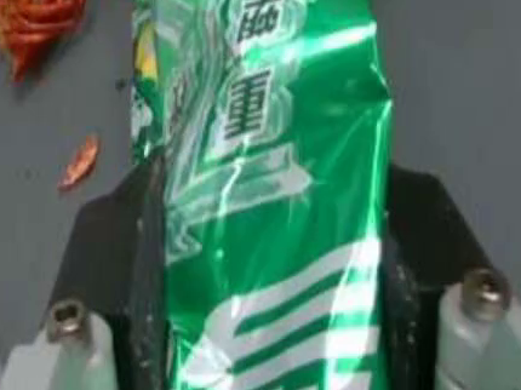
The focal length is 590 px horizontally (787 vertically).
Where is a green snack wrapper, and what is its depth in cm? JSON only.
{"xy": [261, 89], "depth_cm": 10.8}
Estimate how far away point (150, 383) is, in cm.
9.1
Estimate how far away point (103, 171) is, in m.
0.20
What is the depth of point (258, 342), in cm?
9.6
